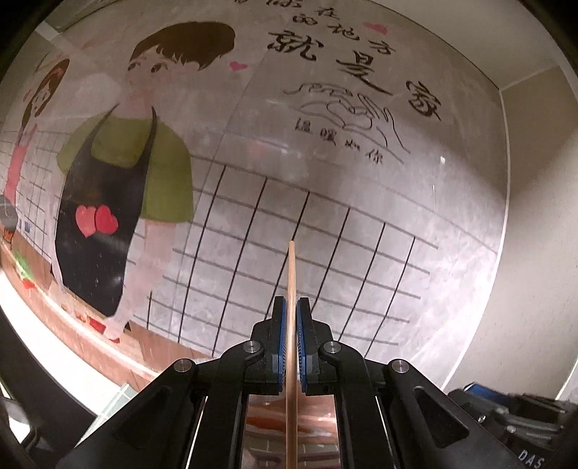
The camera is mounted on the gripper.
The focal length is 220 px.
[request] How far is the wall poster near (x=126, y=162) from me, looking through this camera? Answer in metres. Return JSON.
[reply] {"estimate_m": 0.181}
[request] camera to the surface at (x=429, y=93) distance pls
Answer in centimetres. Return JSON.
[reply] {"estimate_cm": 19.7}
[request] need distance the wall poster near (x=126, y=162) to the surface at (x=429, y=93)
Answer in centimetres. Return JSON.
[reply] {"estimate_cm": 37.5}
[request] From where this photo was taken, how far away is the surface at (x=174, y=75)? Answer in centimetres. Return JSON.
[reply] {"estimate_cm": 17.5}
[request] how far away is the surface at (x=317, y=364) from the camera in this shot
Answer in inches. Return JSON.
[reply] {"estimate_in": 2.9}
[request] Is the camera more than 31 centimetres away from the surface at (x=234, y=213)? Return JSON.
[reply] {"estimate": false}
